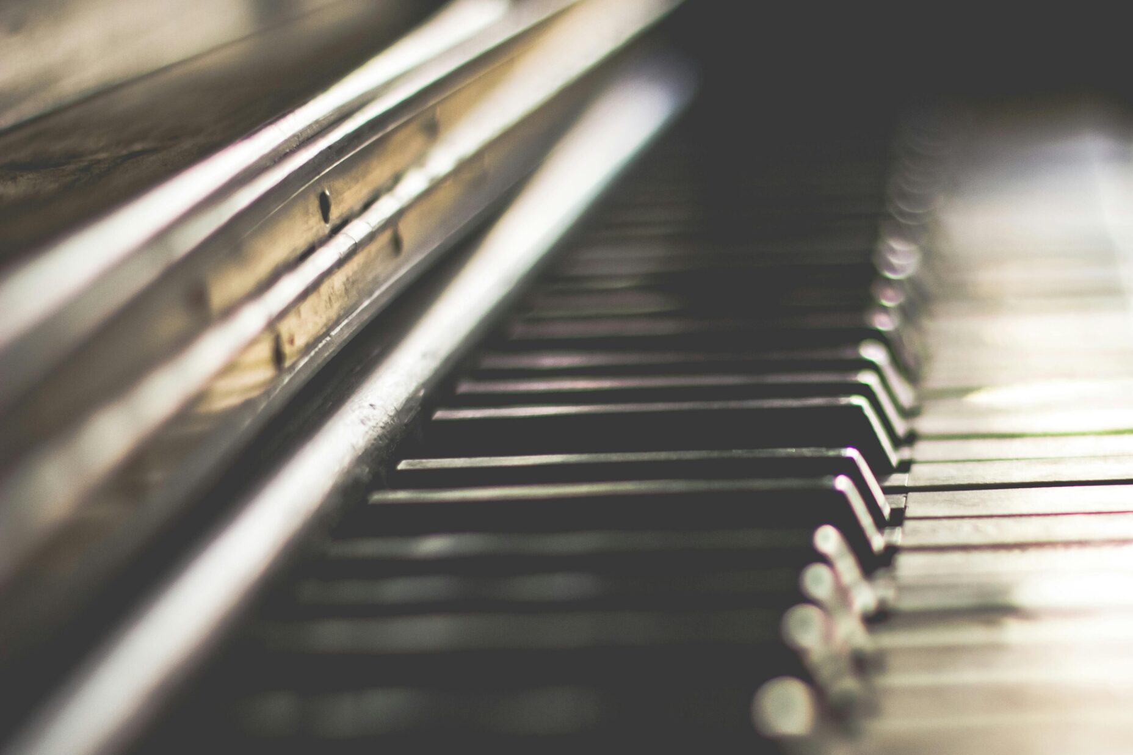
- estimated depth of point (19, 753) (m): 0.25
- estimated depth of the piano key near (547, 591) (m): 0.31
- estimated depth of the black key near (624, 509) (m): 0.33
- estimated depth of point (634, 720) (m): 0.27
